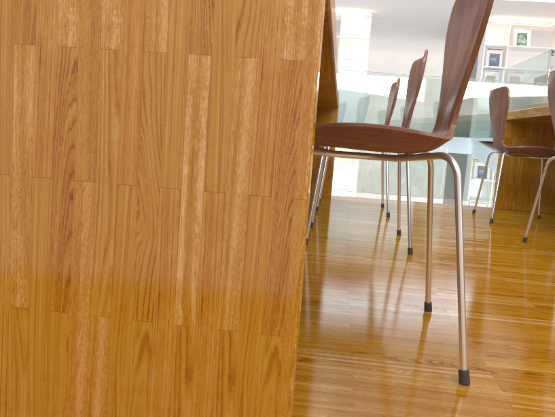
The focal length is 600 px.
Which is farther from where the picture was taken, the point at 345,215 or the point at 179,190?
the point at 345,215

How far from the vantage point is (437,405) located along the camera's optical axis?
891 mm

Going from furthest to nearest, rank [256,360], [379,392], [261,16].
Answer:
1. [379,392]
2. [256,360]
3. [261,16]

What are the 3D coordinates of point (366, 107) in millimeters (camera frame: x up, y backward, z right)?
(638, -3826, 565)

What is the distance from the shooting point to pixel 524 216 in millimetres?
3506

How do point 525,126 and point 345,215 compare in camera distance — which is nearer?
point 345,215

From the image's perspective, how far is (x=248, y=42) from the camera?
24.5 inches

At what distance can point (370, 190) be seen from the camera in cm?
389

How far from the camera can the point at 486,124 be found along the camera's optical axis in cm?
382

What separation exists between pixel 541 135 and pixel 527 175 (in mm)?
259

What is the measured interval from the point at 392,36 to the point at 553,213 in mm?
8321

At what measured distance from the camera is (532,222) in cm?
327

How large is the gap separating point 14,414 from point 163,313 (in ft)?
0.72

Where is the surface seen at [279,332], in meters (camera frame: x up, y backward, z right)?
(-0.13, -0.65, 0.00)

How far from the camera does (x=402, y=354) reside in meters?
1.09

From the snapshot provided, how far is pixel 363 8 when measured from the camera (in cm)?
914

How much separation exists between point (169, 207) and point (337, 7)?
30.1 feet

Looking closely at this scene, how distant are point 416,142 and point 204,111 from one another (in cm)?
46

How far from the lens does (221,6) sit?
2.03 feet

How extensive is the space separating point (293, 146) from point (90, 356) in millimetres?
329

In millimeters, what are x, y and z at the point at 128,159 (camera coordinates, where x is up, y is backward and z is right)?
(53, -648, -161)

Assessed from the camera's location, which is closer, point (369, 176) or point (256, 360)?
point (256, 360)

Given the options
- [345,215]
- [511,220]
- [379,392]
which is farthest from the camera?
[511,220]
